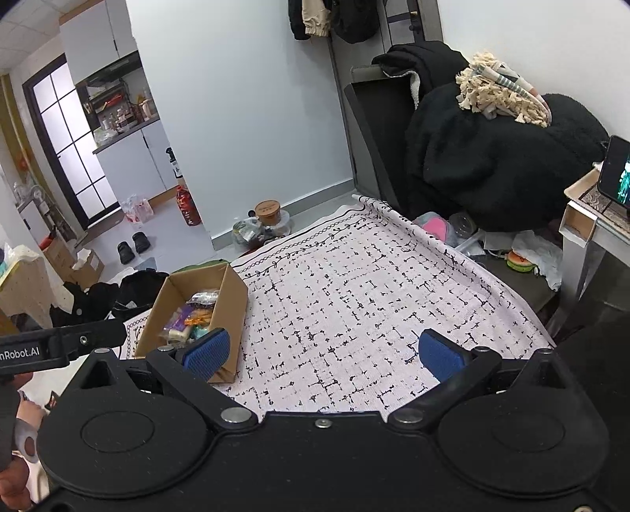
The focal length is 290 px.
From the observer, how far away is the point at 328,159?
1.647 meters

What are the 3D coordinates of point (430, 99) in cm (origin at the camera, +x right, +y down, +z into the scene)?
(22.3, -33.1, 51.9)

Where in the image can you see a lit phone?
(618,177)

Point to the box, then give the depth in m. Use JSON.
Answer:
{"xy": [230, 307], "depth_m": 0.482}

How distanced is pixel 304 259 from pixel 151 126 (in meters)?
2.307

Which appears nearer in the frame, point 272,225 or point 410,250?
point 410,250

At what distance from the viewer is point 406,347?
414 mm

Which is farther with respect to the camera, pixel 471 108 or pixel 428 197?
pixel 428 197

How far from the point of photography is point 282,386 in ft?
1.374

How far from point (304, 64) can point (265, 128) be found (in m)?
0.404

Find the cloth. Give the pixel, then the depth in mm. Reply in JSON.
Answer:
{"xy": [354, 299], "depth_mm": 513}

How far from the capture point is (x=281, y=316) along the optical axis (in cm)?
52.8

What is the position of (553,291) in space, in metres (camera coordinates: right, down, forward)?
(0.451, 0.064, 0.445)

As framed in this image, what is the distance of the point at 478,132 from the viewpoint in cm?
46.2

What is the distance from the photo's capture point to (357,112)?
55.1 cm

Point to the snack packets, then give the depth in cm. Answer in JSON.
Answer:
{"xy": [189, 319], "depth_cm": 49.5}

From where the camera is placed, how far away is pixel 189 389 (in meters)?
0.063

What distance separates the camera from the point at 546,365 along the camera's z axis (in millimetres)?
67

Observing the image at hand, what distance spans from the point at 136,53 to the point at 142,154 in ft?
3.245

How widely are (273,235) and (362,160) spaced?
25.89 inches

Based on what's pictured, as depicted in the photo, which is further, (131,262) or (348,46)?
(131,262)
